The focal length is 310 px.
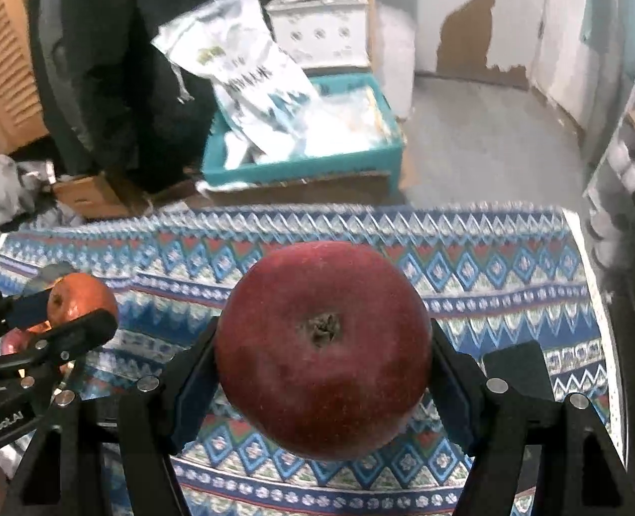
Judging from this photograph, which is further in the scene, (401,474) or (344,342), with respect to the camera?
(401,474)

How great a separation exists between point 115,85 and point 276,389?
2.135ft

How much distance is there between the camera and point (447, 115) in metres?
1.133

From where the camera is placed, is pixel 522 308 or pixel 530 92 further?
pixel 530 92

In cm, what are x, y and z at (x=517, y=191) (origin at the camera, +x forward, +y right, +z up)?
(86.9, 67.3, 21.6)

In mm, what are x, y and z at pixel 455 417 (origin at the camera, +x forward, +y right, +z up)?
(73, 39, -46)

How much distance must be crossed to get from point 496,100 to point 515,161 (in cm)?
49.9

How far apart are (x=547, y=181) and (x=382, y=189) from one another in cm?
81.1

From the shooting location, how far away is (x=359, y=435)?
0.262 feet

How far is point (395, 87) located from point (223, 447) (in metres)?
1.150

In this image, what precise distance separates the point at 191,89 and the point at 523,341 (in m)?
0.644

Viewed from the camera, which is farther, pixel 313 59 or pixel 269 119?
pixel 313 59

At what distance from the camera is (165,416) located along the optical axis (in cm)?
6.7

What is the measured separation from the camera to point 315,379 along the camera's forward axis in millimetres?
79

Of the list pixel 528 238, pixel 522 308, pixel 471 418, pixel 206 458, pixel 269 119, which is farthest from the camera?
pixel 269 119

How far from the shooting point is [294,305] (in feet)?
0.289

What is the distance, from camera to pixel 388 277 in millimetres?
95

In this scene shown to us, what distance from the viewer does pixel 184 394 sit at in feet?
0.245

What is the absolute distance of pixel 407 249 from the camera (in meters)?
0.345

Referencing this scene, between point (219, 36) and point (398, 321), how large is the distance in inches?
22.94

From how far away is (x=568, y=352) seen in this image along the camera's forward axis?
0.805 ft

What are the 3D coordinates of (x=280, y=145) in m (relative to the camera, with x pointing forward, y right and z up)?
(0.538, -0.069, 0.205)

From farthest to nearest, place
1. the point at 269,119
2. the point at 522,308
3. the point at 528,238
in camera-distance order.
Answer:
the point at 269,119
the point at 528,238
the point at 522,308
